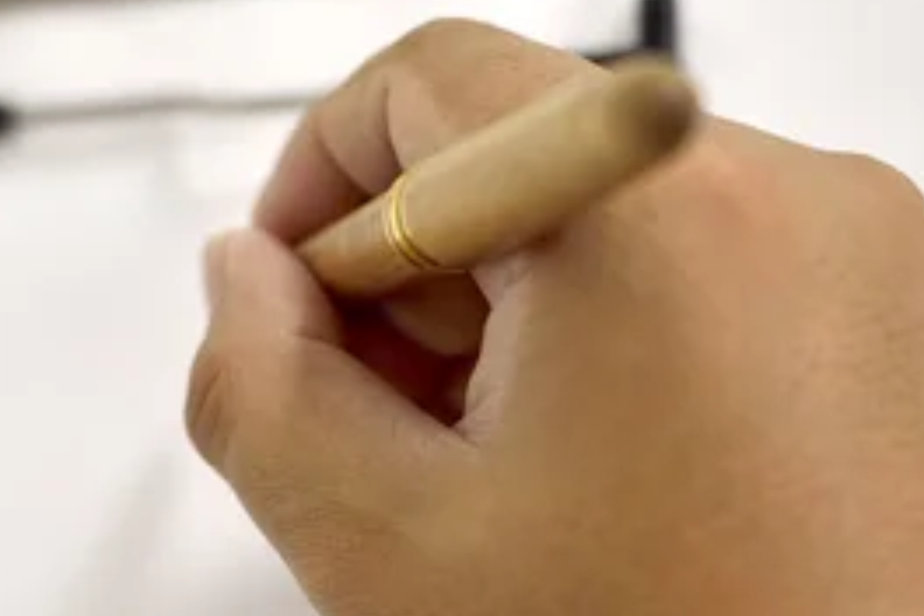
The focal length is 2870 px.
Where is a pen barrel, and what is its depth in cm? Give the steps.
Position in the image: (509, 180)
Endpoints: (320, 278), (691, 89)
Size in the image = √((691 - 320)² + (278 - 89)²) = 416 px
Actual size ≈ 6.0 cm
Depth = focal length × actual size / size in the image = 2870 × 6.0 / 416 = 41.4 cm
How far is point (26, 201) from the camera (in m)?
0.589
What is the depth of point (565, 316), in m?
0.449
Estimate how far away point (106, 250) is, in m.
0.580
